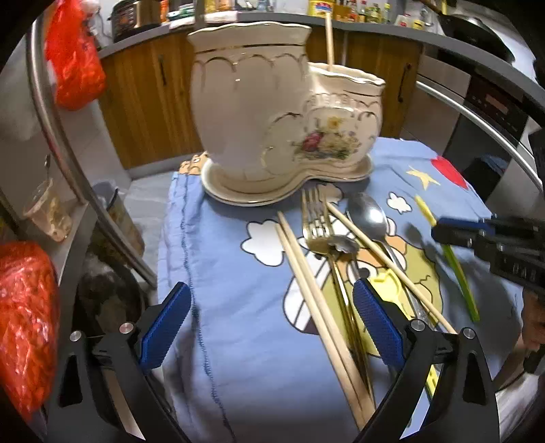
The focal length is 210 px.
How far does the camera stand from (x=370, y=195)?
0.684 feet

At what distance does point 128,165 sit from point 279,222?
114.7 centimetres

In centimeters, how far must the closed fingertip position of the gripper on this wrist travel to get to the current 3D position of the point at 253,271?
2.5

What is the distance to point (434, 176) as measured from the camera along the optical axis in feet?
0.79

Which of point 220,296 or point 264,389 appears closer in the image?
point 264,389

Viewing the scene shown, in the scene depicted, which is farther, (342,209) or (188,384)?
(342,209)

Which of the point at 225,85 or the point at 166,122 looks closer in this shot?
the point at 225,85

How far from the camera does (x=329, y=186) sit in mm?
210

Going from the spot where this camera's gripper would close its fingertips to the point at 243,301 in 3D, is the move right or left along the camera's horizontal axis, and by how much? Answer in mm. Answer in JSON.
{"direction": "left", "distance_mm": 20}

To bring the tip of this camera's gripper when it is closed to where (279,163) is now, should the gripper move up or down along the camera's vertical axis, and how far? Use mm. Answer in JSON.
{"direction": "up", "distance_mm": 81}

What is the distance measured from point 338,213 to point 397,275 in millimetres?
77

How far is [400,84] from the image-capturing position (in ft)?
1.60

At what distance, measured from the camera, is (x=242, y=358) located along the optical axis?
0.358 ft

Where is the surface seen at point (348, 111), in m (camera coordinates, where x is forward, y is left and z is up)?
(0.139, -0.059, 0.089)

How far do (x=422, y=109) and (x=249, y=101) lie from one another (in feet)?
2.11

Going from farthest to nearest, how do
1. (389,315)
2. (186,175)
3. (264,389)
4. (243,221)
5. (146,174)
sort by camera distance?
(146,174) > (186,175) > (243,221) > (264,389) > (389,315)

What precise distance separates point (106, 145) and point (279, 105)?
1080mm

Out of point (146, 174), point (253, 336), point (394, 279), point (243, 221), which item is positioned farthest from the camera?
point (146, 174)

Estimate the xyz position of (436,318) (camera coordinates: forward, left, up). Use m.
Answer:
(0.117, -0.131, -0.074)

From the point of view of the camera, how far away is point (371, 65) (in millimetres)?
584

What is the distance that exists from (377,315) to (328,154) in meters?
0.14

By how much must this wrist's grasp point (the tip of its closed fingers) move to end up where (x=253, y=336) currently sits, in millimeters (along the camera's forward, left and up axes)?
(-11, 12, -36)

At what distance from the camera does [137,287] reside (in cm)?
48.7

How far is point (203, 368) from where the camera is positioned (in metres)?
0.10

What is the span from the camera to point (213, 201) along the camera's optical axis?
19.1 cm

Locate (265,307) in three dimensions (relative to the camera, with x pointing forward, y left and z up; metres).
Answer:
(0.133, 0.005, -0.055)
